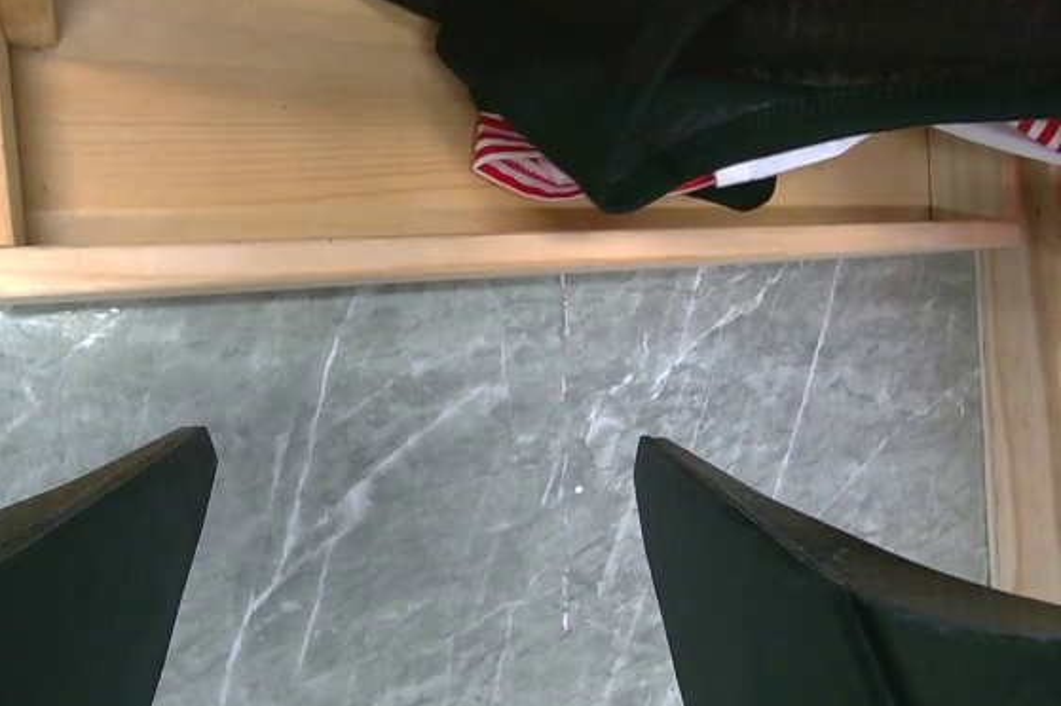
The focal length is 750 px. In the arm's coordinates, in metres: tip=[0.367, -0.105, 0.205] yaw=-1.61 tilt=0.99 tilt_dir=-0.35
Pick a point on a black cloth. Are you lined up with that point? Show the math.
Black cloth: at (663, 42)
Where the gripper would land if lowered straight down: (251, 415)
Error right in the picture ~ 0.091 m
Error up in the picture ~ 0.118 m
Picture right, in the arm's axes = (cos(yaw), sin(yaw)) = (cos(-1.61), sin(-1.61)) = (-0.039, -0.999)
Picture up, in the arm's axes = (-sin(yaw), cos(yaw)) = (0.999, -0.039)
Move = error right * picture right + error up * picture up = 0.091 * (-0.039, -0.999) + 0.118 * (0.999, -0.039) = (0.114, -0.096) m
Goal = tip + move = (0.367, -0.105) + (0.114, -0.096) = (0.481, -0.201) m
Distance to move = sqrt(0.114**2 + (-0.096)**2) = 0.149 m
Lined up (within 0.02 m)? 0.149 >= 0.02, so no
